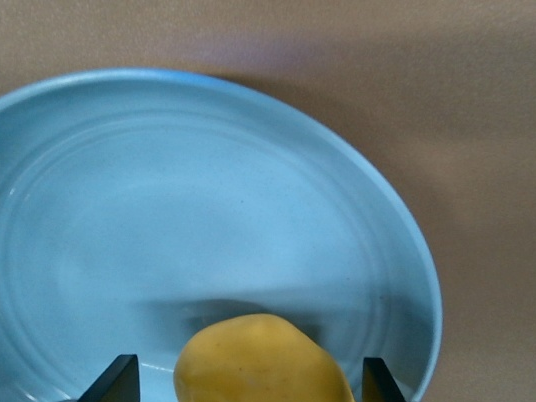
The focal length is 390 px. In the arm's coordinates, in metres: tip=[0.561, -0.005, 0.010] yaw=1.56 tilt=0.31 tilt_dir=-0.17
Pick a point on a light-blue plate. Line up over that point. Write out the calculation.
Light-blue plate: pixel (142, 206)
Going straight down, the gripper lands at: (254, 366)
Offset right in the image ≈ -0.043 m
Offset up in the image ≈ 0.068 m
Image right, in the arm's axes = (cos(yaw), sin(yaw)) = (cos(1.56), sin(1.56)) = (0.011, 1.000)
Image up, in the arm's axes = (-sin(yaw), cos(yaw)) = (-1.000, 0.011)
Move = offset right × image right + offset up × image up = -0.043 × (0.011, 1.000) + 0.068 × (-1.000, 0.011) = (-0.068, -0.042) m
Target = tip + move = (0.561, -0.005) + (-0.068, -0.042) = (0.493, -0.047) m
Distance to move = √((-0.068)² + (-0.042)²) = 0.080 m
Lined up to begin with (within 0.02 m)? 0.080 ≥ 0.02, so no
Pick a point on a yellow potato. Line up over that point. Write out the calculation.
Yellow potato: pixel (264, 398)
Going straight down, the gripper lands at: (254, 366)
Offset right in the image ≈ 0.007 m
Offset up in the image ≈ 0.012 m (as if seen from straight overhead; perspective puts the point's pixel below the landing spot)
Image right, in the arm's axes = (cos(yaw), sin(yaw)) = (cos(1.56), sin(1.56)) = (0.011, 1.000)
Image up, in the arm's axes = (-sin(yaw), cos(yaw)) = (-1.000, 0.011)
Move = offset right × image right + offset up × image up = 0.007 × (0.011, 1.000) + 0.012 × (-1.000, 0.011) = (-0.012, 0.007) m
Target = tip + move = (0.561, -0.005) + (-0.012, 0.007) = (0.549, 0.002) m
Distance to move = √((-0.012)² + 0.007²) = 0.014 m
Lined up to begin with (within 0.02 m)? 0.014 < 0.02, so yes
